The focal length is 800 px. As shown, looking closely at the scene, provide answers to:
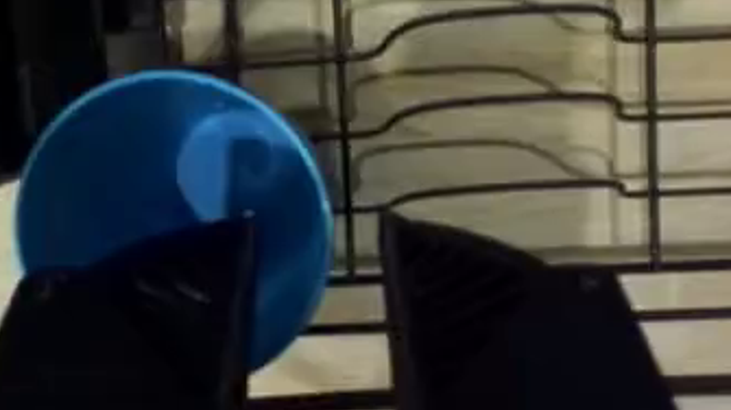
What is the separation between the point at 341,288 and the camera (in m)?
0.31

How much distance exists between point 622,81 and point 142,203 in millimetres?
178

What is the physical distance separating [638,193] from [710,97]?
1.71 inches

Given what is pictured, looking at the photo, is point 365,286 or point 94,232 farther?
point 365,286

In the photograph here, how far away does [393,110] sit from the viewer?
0.984ft

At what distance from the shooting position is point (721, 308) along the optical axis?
1.041 feet

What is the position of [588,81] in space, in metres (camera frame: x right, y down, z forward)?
(0.082, -0.046, 0.299)

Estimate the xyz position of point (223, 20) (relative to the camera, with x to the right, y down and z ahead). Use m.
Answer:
(-0.053, -0.069, 0.292)

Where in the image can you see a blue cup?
(173, 208)

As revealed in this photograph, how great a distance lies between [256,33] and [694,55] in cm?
16.1

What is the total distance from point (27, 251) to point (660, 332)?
238 millimetres

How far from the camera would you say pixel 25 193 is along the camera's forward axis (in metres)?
0.18

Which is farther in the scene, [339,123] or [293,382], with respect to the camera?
[293,382]

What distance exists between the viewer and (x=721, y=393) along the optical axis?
1.063 feet

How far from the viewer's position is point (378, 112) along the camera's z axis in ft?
0.98

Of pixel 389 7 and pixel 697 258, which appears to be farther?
pixel 697 258

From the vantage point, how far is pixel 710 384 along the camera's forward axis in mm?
323

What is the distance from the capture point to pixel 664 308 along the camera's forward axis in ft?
1.04
